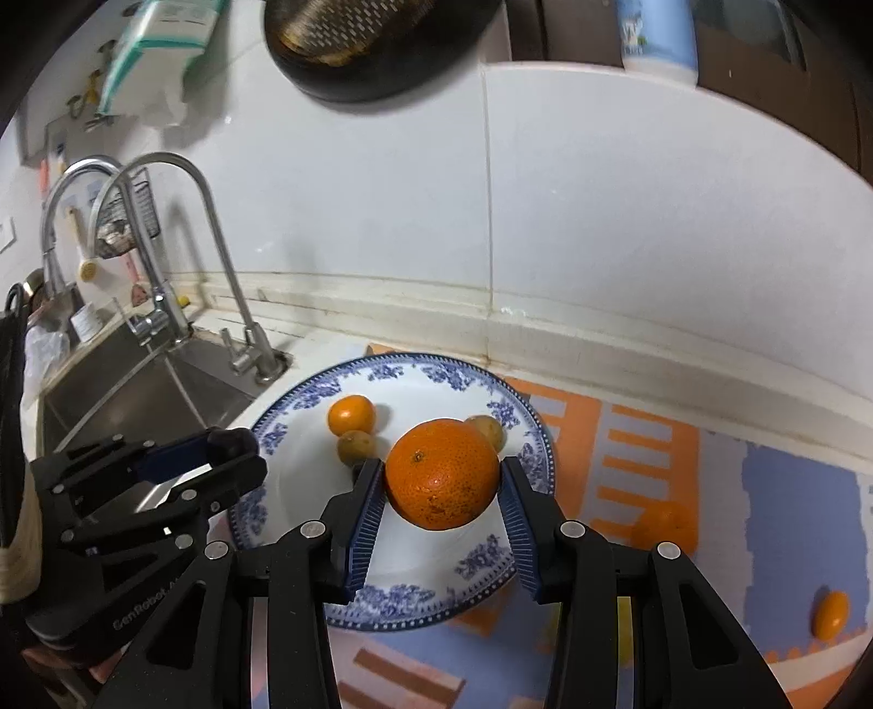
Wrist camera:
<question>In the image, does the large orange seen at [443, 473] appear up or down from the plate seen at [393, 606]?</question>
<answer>Up</answer>
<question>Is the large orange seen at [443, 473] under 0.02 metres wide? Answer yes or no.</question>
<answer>No</answer>
